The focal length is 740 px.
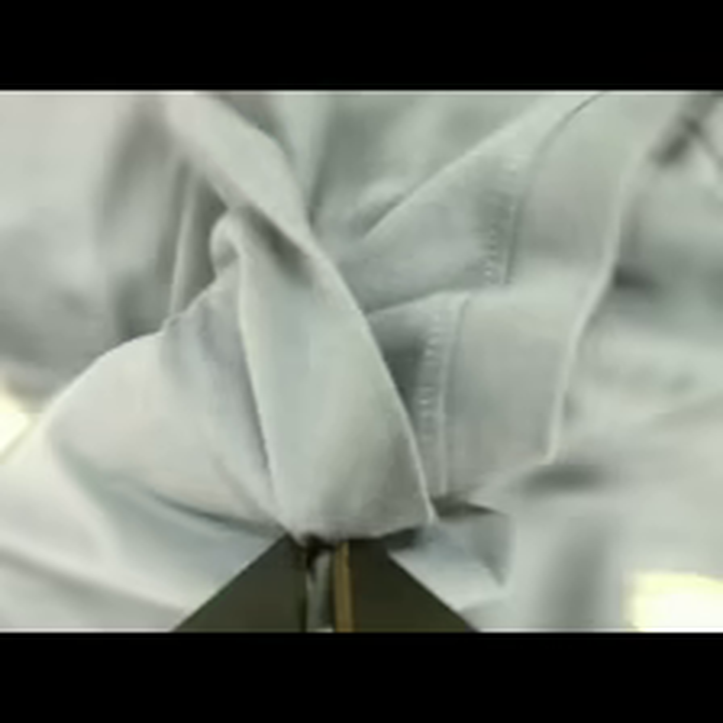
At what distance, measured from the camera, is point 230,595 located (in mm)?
145

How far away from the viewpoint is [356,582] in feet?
0.51

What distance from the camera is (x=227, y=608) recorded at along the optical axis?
138 millimetres
